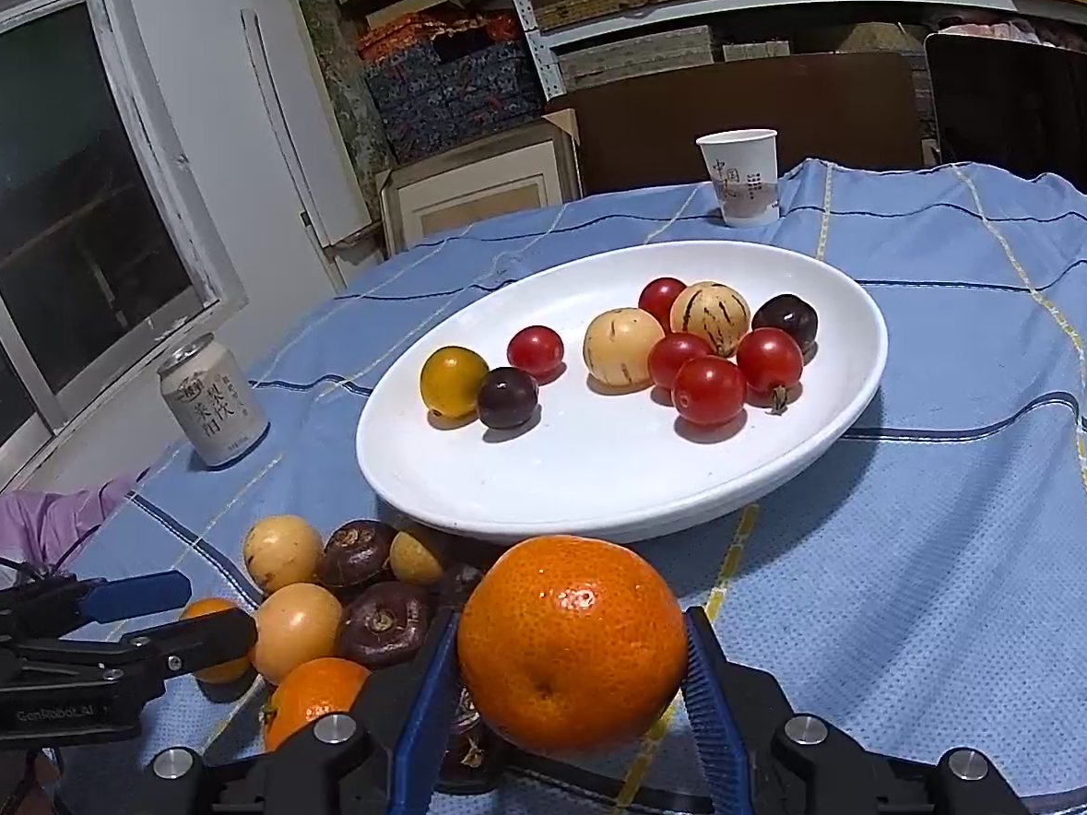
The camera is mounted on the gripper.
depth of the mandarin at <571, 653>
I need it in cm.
9.9 cm
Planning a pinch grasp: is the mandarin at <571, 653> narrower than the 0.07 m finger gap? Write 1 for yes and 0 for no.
1
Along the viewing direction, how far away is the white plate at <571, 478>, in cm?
23.8 cm
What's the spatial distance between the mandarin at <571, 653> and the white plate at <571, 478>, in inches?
5.6 in
